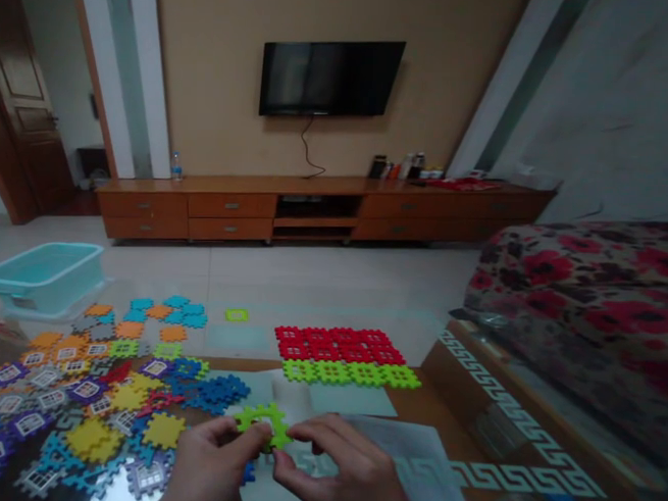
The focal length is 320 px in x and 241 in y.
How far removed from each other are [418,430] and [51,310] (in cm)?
93.9

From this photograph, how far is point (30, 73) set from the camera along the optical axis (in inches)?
73.59

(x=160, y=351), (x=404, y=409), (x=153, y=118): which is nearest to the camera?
(x=160, y=351)

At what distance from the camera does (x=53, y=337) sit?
47.4 centimetres

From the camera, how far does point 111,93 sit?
1.532 m

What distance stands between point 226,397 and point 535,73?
245.4 cm

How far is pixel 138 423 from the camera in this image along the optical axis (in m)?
0.363

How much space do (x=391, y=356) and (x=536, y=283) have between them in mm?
754

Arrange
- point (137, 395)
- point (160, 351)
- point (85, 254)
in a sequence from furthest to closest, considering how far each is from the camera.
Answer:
point (85, 254) > point (160, 351) > point (137, 395)

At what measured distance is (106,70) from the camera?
4.783 ft

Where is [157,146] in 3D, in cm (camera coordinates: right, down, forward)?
(-105.1, -86.9, 177.6)

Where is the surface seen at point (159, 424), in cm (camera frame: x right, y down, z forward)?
(-22.7, 32.0, 36.7)

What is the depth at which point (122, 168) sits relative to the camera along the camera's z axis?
5.857 ft

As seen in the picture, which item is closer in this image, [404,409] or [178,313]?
[178,313]

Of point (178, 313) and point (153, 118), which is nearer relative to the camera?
point (178, 313)

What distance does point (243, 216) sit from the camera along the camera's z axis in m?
1.771

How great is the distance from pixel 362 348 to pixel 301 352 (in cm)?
12.0

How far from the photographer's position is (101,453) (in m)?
0.314

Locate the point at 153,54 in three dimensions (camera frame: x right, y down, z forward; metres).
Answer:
(-0.904, -1.359, 1.512)

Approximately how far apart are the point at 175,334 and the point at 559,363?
3.687 ft

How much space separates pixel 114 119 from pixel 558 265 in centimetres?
218.4

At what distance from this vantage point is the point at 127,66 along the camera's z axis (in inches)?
59.05
